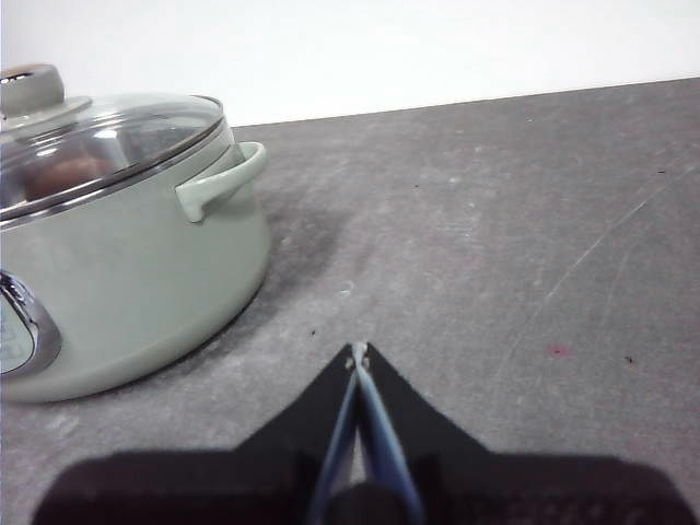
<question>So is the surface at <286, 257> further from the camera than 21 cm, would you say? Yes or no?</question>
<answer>yes</answer>
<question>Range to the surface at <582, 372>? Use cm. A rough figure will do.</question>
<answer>27 cm</answer>
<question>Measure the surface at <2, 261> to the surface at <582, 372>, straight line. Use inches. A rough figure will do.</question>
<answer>12 in</answer>
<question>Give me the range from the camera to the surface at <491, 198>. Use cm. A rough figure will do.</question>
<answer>46 cm</answer>
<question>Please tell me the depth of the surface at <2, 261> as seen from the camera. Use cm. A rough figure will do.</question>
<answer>25 cm</answer>
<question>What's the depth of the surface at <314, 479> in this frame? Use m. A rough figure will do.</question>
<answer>0.07 m</answer>
